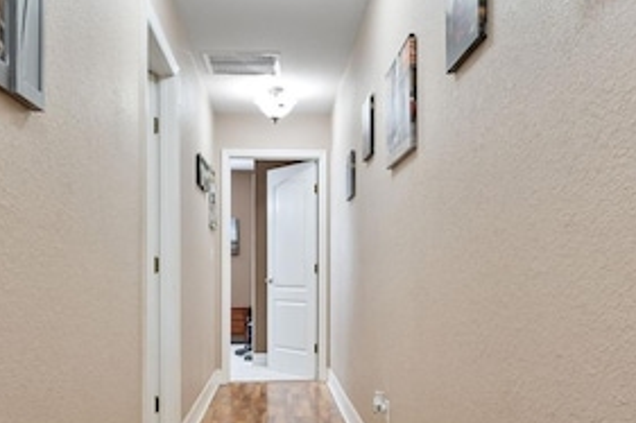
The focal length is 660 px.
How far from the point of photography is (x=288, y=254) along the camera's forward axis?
6.54 metres

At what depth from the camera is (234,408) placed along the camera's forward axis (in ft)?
16.0

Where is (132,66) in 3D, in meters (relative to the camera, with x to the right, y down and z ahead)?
(-0.71, -0.55, 2.68)

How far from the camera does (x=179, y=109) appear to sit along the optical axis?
3.88 meters

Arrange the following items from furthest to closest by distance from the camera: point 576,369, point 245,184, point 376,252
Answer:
1. point 245,184
2. point 376,252
3. point 576,369

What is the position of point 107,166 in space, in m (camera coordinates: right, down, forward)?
(-0.69, -0.14, 2.25)

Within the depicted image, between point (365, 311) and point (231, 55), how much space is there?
201 centimetres

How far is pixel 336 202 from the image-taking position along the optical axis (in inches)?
219

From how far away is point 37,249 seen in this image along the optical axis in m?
1.57

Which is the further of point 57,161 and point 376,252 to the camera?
point 376,252

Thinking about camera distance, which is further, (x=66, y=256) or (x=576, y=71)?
(x=66, y=256)

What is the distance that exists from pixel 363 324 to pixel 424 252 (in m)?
1.60

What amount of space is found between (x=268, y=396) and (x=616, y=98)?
473cm

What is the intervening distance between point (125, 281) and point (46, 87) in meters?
0.94

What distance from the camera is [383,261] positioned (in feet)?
10.4

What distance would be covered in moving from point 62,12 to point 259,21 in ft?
7.62

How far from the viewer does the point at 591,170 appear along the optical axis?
1.08 metres

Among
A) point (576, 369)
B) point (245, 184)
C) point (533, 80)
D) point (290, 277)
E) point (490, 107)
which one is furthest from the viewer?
point (245, 184)

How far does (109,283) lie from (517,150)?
1417 millimetres

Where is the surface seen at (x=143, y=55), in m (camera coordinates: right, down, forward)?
(-0.71, -0.63, 2.87)

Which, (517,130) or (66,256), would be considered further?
(66,256)

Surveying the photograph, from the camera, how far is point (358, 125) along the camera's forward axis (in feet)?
13.7

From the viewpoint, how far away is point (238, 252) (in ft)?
28.4
